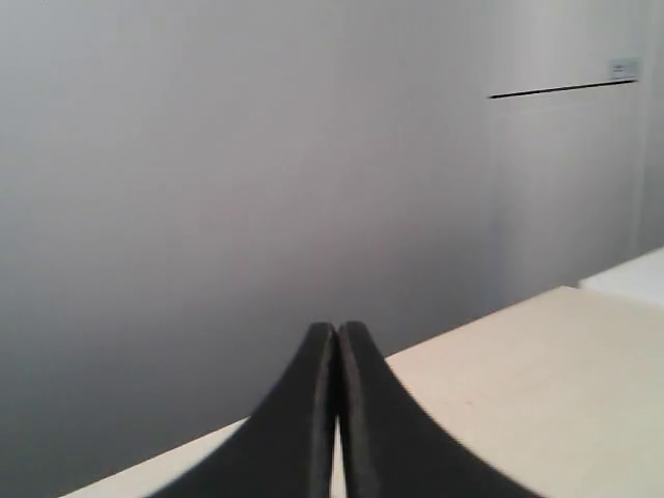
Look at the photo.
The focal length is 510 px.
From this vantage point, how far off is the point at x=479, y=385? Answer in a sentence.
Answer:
The point at x=479, y=385 has a depth from the camera of 0.707 m.
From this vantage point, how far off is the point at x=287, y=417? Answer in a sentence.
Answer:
The point at x=287, y=417 has a depth from the camera of 0.078 m.
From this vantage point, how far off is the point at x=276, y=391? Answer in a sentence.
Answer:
The point at x=276, y=391 has a depth from the camera of 0.087 m.
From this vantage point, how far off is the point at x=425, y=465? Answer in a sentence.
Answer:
The point at x=425, y=465 has a depth from the camera of 0.065 m.
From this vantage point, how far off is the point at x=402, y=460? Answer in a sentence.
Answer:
The point at x=402, y=460 has a depth from the camera of 0.066 m.
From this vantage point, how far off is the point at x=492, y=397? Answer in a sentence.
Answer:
The point at x=492, y=397 has a depth from the camera of 0.676 m.
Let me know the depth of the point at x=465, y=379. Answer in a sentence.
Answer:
Along the camera's viewing axis, the point at x=465, y=379 is 0.725 m out.
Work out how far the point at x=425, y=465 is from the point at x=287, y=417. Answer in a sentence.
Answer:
The segment joining the point at x=425, y=465 and the point at x=287, y=417 has a length of 0.023 m.
